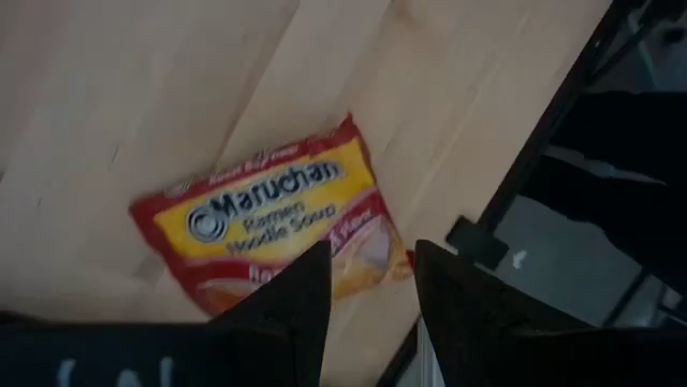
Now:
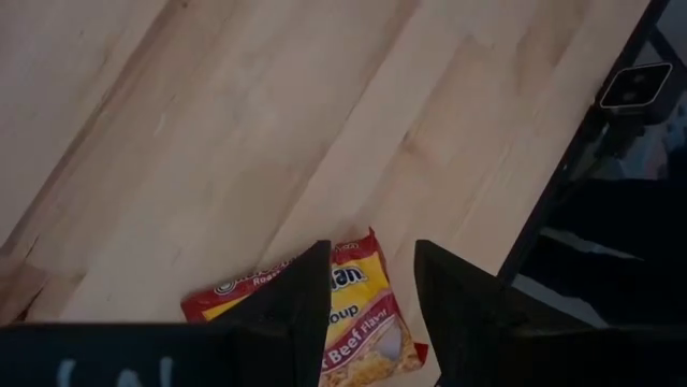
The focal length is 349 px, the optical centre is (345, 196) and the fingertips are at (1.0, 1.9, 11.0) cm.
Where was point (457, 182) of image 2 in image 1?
[460, 61]
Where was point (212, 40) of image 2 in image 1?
out of view
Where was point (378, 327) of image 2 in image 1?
[360, 230]
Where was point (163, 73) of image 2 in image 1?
out of view
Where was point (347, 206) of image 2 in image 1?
[321, 92]
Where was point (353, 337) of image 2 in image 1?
[332, 240]
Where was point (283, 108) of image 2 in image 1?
out of view
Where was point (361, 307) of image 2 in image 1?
[339, 208]
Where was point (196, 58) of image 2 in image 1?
out of view
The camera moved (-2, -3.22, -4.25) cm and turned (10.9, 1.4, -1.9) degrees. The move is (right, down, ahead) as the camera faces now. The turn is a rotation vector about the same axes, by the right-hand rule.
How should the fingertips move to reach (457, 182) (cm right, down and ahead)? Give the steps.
In image 1: (460, 61)
Lens distortion: small
With the camera's turn undone = (460, 61) rotated by (-10.9, -1.4, 1.9) degrees = (448, 137)
Disparity in y = 137 - 182 = -45 px
Pixels from centre = 137 - 196 = -59 px
Depth = (focal length * move down - pixels from centre * move ahead) / disparity = (349 * (-3.22) - (-59) * (-4.25)) / (-45) = (-1123.78 - 250.75) / (-45) = -1374.53 / (-45) = 30.5 cm
Right of the camera = (x - centre x) * depth / focal length = (457 - 345) * 30.5 / 349 = 9.8 cm
Down from the camera = (y - centre y) * depth / focal length = (182 - 196) * 30.5 / 349 = -1.2 cm
From the fingertips = (right, down, depth) - fingertips = (9.8, -1.2, 30.5) - (1.0, 1.9, 11.0) = (8.8, -3.1, 19.5) cm
Between the fingers? no
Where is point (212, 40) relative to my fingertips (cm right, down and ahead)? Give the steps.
In image 1: out of view, so can't triangulate
Depth: about 22.5 cm
Right of the camera: about -8.7 cm
Down from the camera: about -10.2 cm
From the fingertips = (right, down, depth) - fingertips = (-8.7, -10.2, 22.5) - (1.0, 1.9, 11.0) = (-9.7, -12.1, 11.5) cm
Between the fingers? no
